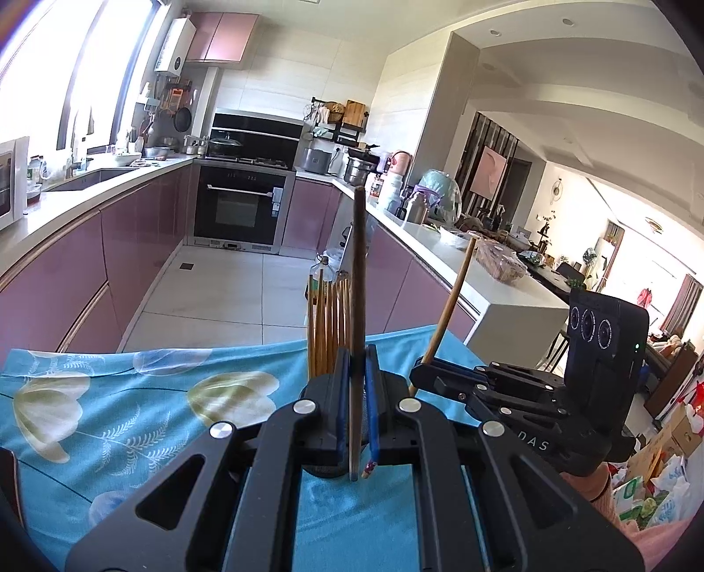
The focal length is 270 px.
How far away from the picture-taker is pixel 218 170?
6.128ft

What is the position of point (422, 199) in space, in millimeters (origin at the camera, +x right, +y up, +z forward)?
(349, 437, 1312)

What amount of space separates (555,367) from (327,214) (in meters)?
2.492

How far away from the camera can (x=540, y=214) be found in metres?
3.862

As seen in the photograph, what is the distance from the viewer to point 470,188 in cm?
332.5

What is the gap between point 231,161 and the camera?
1884mm

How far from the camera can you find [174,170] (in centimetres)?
142.7

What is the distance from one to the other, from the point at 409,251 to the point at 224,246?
180.6cm

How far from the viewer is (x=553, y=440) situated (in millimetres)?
98

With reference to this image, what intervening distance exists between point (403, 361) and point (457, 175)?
3.402 metres

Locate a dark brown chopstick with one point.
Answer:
(357,273)

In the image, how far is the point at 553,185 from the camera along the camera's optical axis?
364.5 cm

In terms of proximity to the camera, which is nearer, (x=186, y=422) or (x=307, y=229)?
(x=186, y=422)

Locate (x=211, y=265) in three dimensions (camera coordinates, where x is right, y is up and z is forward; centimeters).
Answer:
(-112.7, 14.6, 192.7)

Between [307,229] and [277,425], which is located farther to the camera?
[307,229]

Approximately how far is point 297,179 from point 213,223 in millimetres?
822

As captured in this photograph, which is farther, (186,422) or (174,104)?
(174,104)

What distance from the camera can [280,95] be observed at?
2.111 m
